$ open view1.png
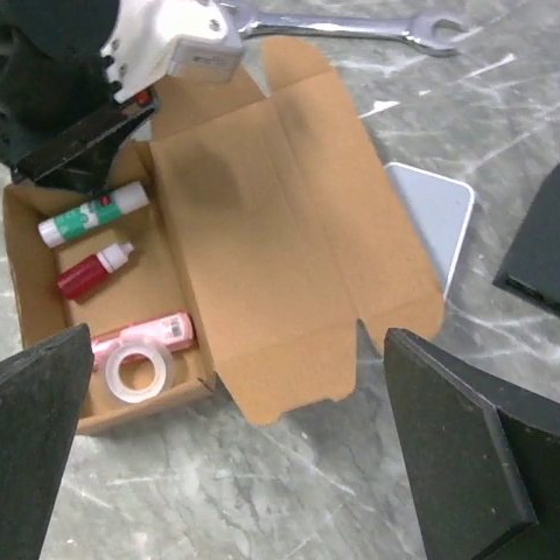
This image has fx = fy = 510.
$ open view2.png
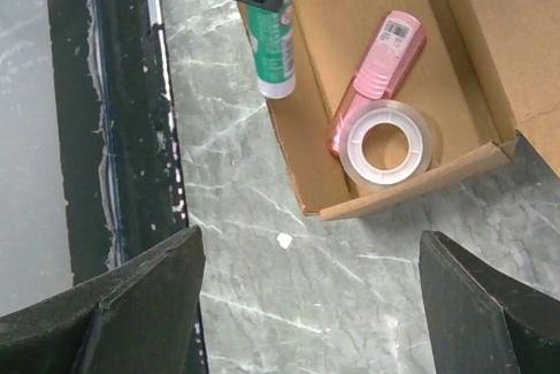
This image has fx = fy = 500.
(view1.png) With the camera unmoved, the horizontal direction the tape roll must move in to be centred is right.
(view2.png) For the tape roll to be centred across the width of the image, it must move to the left.
